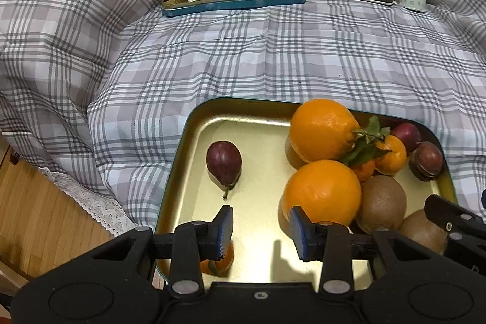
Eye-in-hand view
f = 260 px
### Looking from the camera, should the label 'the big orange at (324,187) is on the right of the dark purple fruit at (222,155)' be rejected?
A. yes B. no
B. no

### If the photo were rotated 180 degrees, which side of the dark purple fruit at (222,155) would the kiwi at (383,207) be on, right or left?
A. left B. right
A. left

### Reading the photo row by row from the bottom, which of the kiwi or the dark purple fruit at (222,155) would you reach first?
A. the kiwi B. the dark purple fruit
A. the kiwi

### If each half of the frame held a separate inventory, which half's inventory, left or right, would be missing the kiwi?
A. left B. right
A. left

